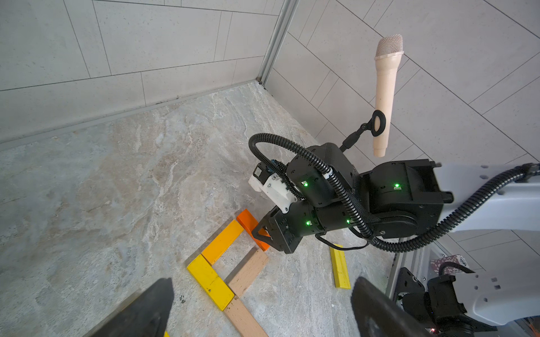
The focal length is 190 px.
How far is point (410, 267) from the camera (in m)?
0.514
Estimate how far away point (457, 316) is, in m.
0.333
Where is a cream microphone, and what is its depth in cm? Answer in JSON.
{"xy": [389, 54], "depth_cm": 36.2}
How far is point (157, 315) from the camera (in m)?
0.080
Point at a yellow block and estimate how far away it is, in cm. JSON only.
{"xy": [199, 268], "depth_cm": 32.4}
